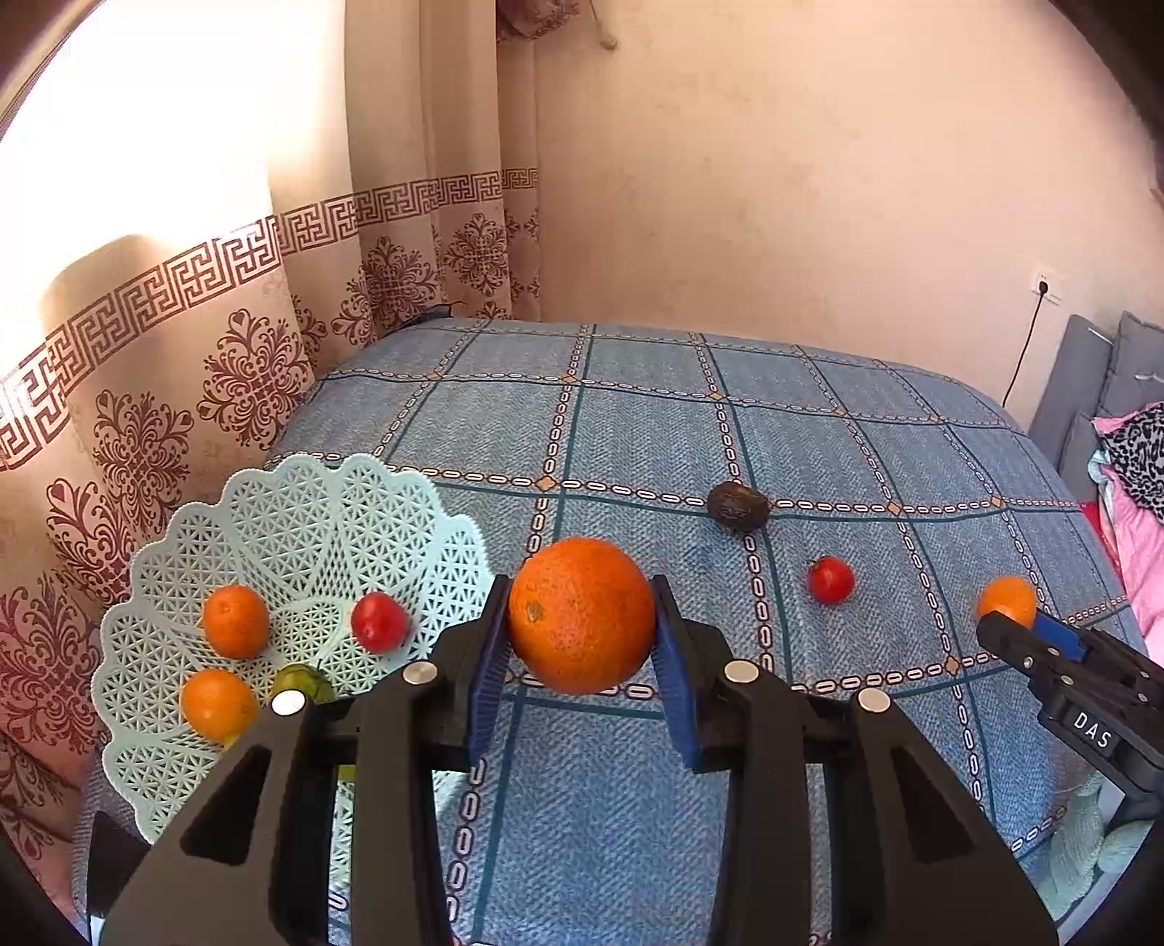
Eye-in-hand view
**Suppose a laser rangefinder on the camera measures both. Which reflection returns later, the red tomato at (377,618) or the round orange at (580,599)?**
the red tomato

**Assuming the red tomato at (377,618) and the round orange at (580,599) were identical in real size, which would cover more pixels, the red tomato at (377,618) or the round orange at (580,599)?**
the round orange

**Would the red tomato at (377,618) be cut away before the middle if you cropped the photo bit by bit from its left side?**
yes

**Looking at this photo, which side of the red tomato at (377,618) holds the round orange at (580,599), right or left?**
right

